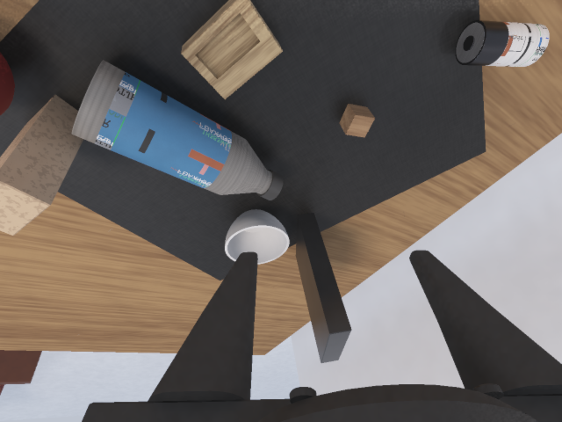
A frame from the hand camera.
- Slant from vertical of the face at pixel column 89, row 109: 71 degrees
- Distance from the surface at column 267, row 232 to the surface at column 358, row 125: 190 mm
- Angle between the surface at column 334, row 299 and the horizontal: 90 degrees
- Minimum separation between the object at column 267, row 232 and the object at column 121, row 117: 36 mm
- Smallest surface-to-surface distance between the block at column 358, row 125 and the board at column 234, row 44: 89 mm
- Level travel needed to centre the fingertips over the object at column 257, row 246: 209 mm
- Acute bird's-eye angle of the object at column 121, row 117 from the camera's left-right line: 39 degrees
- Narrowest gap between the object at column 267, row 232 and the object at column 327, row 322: 19 mm
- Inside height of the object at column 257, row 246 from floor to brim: 40 mm
